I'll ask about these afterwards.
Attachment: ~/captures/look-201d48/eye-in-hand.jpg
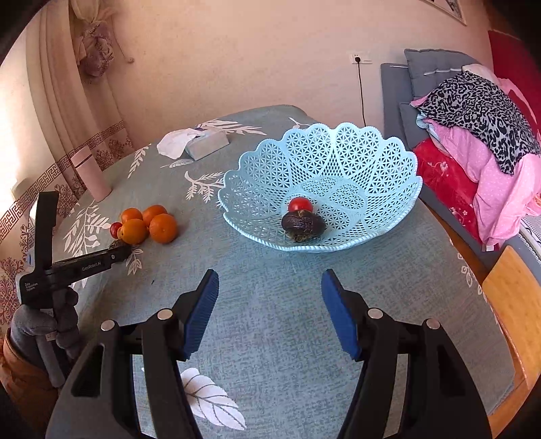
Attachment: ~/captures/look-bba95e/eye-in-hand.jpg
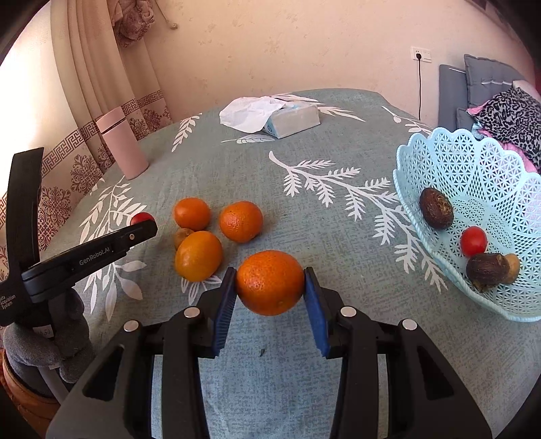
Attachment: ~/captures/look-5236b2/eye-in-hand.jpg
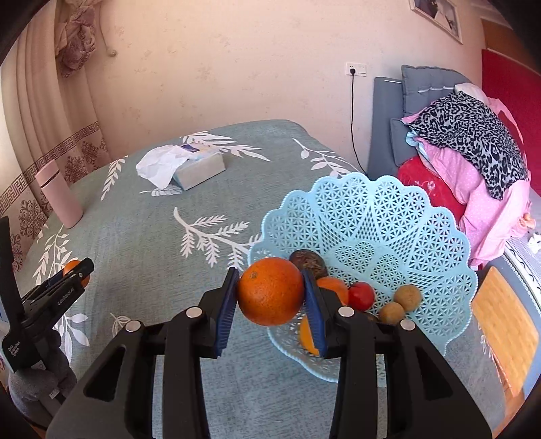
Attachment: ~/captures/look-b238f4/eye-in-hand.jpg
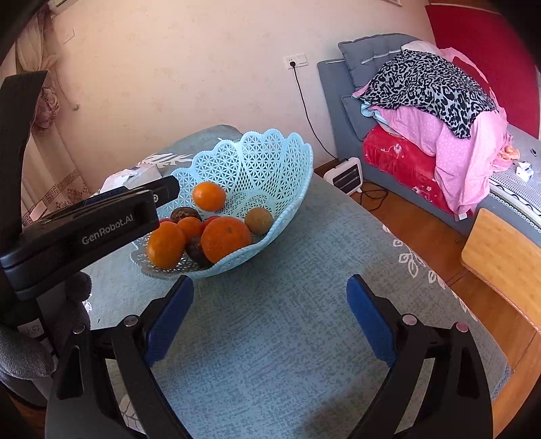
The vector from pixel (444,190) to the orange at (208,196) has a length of 109.5 cm.
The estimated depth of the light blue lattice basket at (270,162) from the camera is 25.3 cm.
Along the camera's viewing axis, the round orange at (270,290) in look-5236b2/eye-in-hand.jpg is 9.6 cm out.
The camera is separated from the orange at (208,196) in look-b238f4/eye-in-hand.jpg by 23.4 cm.
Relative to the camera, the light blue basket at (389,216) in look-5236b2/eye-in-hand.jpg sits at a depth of 21.8 cm.
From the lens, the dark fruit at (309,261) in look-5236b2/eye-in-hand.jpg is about 19.0 cm away.
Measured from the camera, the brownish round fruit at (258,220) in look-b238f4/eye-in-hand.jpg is 18.9 cm away.
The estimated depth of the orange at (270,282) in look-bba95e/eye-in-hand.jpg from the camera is 10.2 cm.
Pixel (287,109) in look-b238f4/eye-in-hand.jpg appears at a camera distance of 125.9 cm.
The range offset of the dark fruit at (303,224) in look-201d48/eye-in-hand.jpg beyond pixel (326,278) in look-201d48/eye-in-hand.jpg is 7.5 cm.
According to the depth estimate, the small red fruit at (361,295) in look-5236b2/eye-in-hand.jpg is 16.0 cm from the camera.
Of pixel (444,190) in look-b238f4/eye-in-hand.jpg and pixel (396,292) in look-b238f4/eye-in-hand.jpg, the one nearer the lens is pixel (396,292) in look-b238f4/eye-in-hand.jpg.
